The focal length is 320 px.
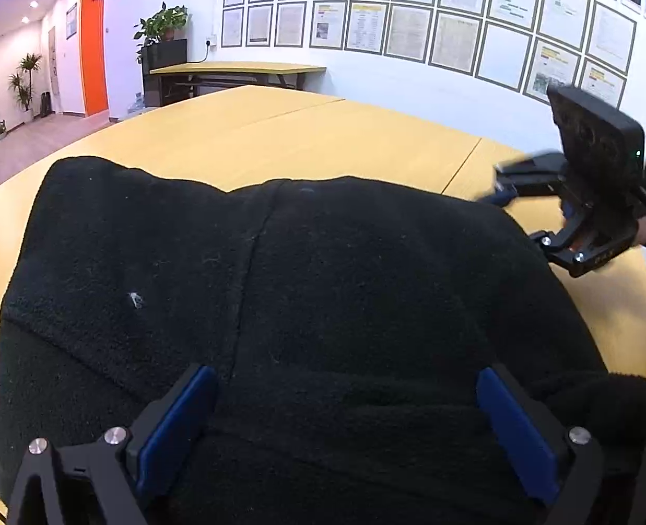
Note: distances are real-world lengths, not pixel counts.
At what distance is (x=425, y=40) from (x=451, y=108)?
1.393 ft

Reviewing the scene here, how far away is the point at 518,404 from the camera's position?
86 millimetres

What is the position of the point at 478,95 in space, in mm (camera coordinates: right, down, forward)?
(818, -912, 1419)

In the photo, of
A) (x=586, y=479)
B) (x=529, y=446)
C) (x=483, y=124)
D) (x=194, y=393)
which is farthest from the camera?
(x=483, y=124)

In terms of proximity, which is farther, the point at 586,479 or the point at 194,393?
the point at 194,393

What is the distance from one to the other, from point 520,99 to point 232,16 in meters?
2.074

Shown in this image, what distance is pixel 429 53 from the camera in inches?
56.55

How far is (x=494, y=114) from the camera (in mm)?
1424

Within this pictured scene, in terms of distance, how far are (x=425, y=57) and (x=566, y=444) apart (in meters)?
1.907

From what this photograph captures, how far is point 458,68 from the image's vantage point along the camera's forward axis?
1407 mm

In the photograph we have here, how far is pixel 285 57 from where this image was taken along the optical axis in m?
1.864

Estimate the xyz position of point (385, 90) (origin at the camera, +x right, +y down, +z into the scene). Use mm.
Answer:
(349, -1018, 1681)

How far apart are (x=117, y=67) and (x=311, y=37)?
285.0cm

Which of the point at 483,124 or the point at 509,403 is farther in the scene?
the point at 483,124

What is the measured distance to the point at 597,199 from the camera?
0.617 ft

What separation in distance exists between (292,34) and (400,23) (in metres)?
0.739

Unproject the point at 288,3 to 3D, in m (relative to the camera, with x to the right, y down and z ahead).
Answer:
(-0.266, -1.716, 1.618)

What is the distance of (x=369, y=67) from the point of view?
164.7 centimetres

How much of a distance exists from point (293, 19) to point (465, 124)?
51.42 inches

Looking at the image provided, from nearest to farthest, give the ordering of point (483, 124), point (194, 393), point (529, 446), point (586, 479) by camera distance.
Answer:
point (586, 479)
point (529, 446)
point (194, 393)
point (483, 124)

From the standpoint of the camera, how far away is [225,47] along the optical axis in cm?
203.1

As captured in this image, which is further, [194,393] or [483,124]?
[483,124]

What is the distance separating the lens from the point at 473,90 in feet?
4.642
